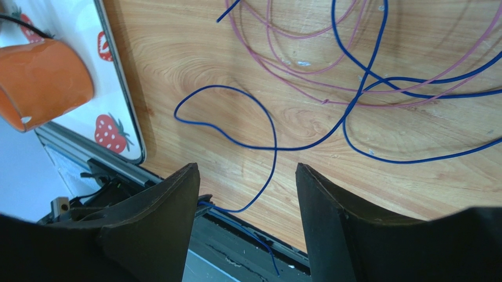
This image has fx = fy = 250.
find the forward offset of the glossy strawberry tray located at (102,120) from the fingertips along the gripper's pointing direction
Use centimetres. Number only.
17.1
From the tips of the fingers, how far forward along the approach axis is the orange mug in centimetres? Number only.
14.1
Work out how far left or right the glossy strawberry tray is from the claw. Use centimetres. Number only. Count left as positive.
+21.1
